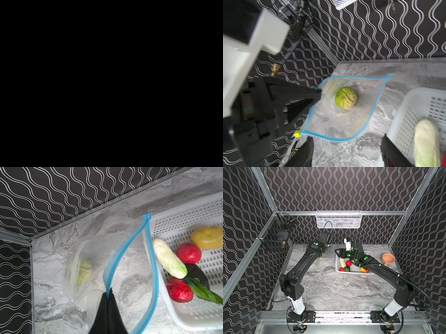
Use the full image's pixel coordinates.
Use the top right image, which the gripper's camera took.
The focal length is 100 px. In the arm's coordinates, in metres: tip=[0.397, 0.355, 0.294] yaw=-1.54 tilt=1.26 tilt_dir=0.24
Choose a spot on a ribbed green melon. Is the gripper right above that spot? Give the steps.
Ribbed green melon: at (346, 99)
Going straight down, the gripper lands at: (399, 166)
Gap right in the picture: about -0.126 m
Gap up in the picture: about 0.207 m
Picture right, in the arm's axes = (cos(yaw), sin(yaw)) = (cos(-1.54), sin(-1.54)) = (0.031, -1.000)
Picture up, in the arm's axes = (-sin(yaw), cos(yaw)) = (1.000, 0.031)
Move = gap right * picture right + gap up * picture up = -0.126 * (0.031, -1.000) + 0.207 * (1.000, 0.031) = (0.203, 0.132) m
New position = tip + move = (0.397, 0.355) + (0.203, 0.132) = (0.600, 0.487) m
Distance to move = sqrt(0.203^2 + 0.132^2) = 0.242 m
Lined up (within 0.02 m)? 0.242 >= 0.02, so no
